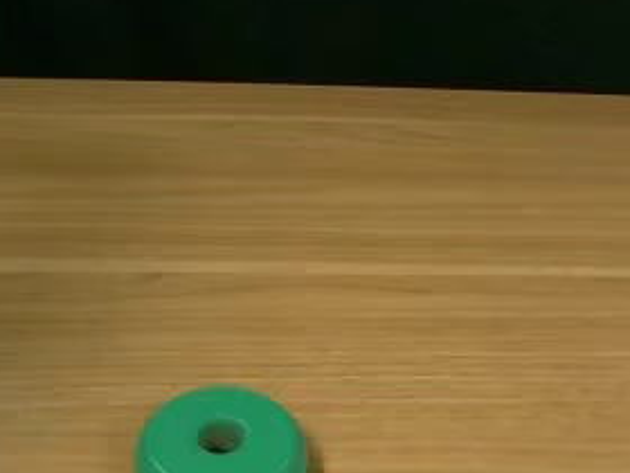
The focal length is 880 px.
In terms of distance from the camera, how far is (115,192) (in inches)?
18.57

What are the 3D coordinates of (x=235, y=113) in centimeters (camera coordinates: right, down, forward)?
(-5.1, -7.7, 57.0)

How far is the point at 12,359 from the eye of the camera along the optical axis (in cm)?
34.9

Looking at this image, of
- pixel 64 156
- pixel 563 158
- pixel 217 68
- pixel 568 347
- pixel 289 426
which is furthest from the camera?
pixel 217 68

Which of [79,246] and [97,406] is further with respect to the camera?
[79,246]

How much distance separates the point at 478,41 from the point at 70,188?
365mm

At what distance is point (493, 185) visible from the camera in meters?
0.505

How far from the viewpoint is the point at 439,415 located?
0.335 meters

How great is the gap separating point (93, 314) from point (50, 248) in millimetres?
59

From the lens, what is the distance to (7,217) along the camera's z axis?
1.456 feet

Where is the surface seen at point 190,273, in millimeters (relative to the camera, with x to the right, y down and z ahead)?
(-59, 18, 410)

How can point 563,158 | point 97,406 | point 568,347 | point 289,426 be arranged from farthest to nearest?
point 563,158, point 568,347, point 97,406, point 289,426

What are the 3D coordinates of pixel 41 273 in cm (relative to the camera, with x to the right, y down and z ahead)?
(-12.7, 1.8, 40.3)

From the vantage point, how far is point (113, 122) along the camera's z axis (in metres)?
0.549

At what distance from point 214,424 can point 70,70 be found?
49.0 centimetres

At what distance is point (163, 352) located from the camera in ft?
1.175

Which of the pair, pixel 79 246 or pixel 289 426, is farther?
pixel 79 246

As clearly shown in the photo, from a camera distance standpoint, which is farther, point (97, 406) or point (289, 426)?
point (97, 406)

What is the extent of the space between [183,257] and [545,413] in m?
0.184

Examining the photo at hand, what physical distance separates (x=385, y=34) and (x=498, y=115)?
0.149m

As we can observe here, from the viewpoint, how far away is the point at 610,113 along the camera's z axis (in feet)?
1.998

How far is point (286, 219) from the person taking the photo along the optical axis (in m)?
0.458

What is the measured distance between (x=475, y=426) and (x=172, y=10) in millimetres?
470
